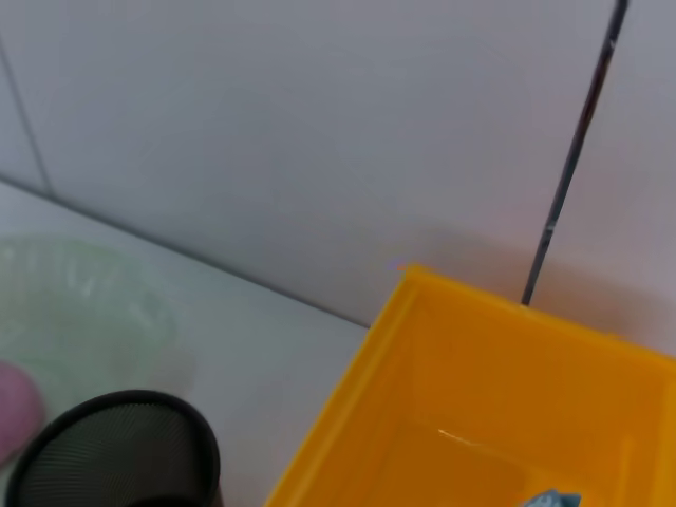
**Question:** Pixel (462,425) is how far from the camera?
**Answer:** 15.1 in.

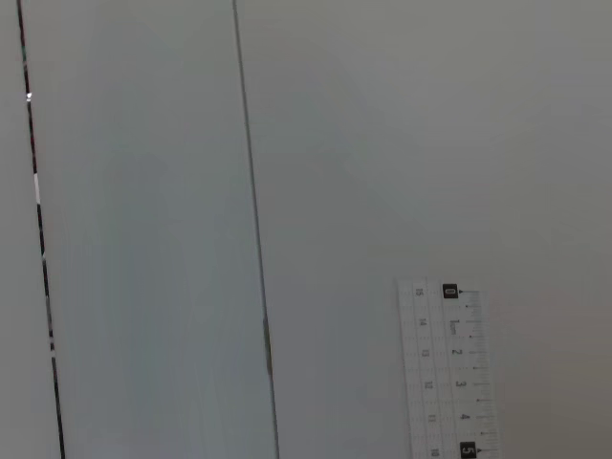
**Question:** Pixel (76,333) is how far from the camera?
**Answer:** 27.5 in.

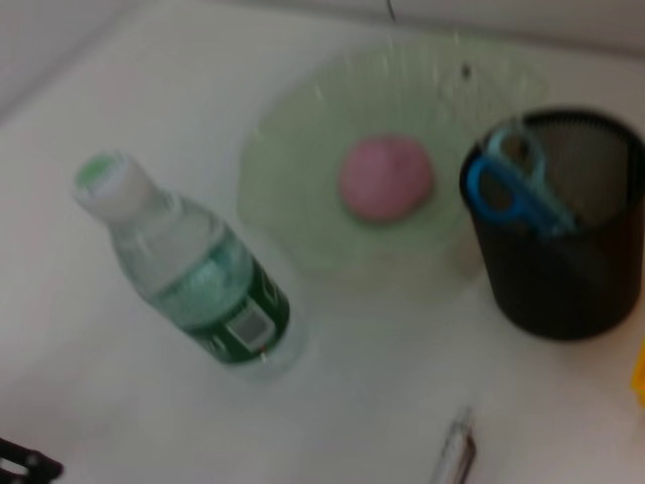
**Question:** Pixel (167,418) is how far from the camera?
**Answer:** 15.5 in.

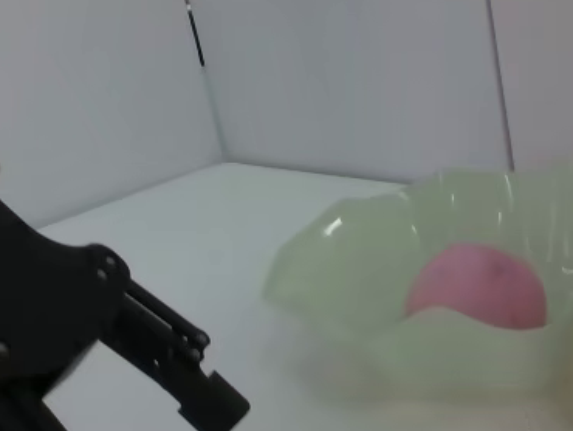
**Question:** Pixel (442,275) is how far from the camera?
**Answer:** 17.9 in.

